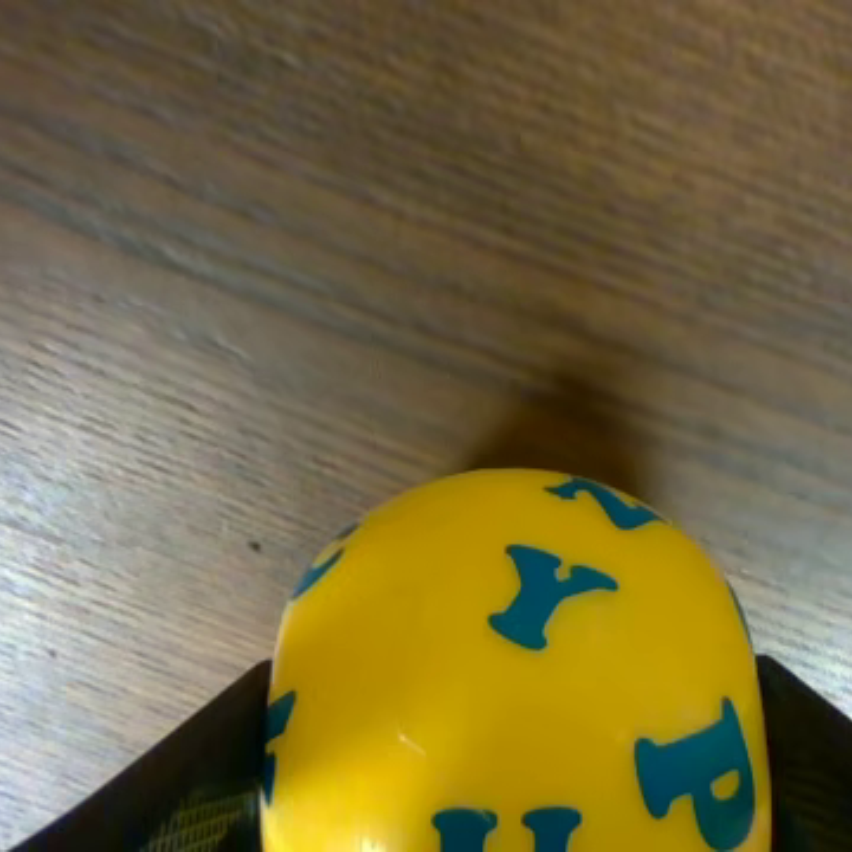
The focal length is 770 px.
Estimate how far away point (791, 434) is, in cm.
11.8
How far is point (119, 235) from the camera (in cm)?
11.6
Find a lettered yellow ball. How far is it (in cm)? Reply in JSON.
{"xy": [517, 706], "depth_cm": 7.0}
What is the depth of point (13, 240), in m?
0.117
